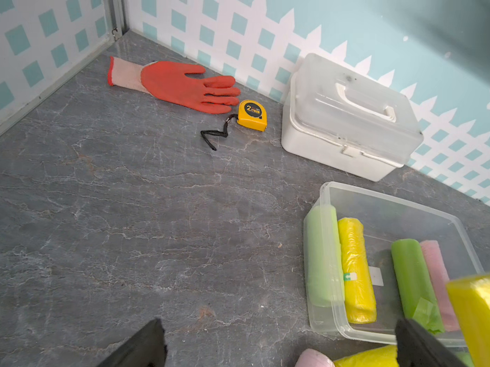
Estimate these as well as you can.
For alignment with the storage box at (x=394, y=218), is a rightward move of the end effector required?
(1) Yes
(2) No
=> 1
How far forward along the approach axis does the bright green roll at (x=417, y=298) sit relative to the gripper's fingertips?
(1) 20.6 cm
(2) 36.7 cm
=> 1
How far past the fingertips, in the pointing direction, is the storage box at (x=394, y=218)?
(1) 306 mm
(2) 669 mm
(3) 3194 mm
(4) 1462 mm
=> 1
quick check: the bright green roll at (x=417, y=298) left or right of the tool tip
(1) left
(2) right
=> 2
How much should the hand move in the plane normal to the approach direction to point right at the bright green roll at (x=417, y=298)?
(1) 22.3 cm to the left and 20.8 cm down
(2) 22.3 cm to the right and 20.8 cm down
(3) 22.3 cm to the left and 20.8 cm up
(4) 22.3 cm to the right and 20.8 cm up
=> 2
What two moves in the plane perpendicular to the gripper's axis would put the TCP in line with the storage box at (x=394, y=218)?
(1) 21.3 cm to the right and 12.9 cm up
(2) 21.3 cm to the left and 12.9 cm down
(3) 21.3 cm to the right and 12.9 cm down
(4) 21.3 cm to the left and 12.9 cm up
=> 3
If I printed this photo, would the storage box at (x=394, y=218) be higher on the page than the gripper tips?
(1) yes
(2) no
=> 1
